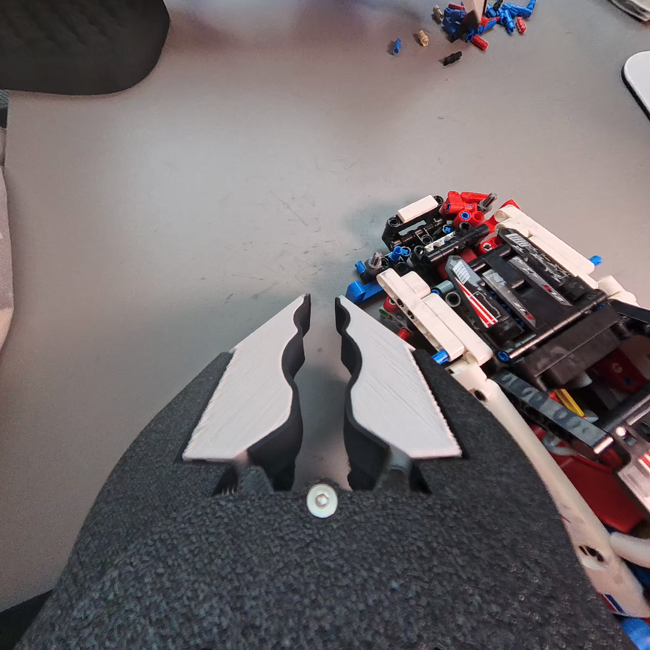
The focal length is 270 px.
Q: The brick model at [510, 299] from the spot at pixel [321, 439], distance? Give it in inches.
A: 4.5 inches
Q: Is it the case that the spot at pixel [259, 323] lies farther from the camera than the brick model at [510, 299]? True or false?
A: true
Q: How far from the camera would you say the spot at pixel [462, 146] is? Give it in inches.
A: 8.2 inches
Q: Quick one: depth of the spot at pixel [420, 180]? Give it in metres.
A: 0.198 metres
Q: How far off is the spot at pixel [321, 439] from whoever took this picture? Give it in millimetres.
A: 148 millimetres
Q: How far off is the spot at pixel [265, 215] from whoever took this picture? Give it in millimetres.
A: 186 millimetres
